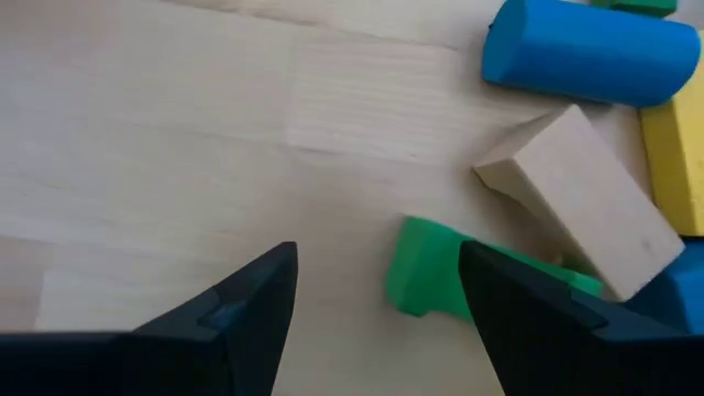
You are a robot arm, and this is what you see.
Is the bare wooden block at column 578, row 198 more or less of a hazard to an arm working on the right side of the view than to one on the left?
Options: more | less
more
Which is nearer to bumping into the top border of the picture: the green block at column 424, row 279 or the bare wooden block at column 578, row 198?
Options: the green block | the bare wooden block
the bare wooden block
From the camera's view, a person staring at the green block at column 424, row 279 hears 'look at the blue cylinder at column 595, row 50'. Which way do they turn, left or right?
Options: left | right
right
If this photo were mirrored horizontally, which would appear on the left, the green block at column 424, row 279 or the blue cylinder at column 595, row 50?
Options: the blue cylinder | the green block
the blue cylinder
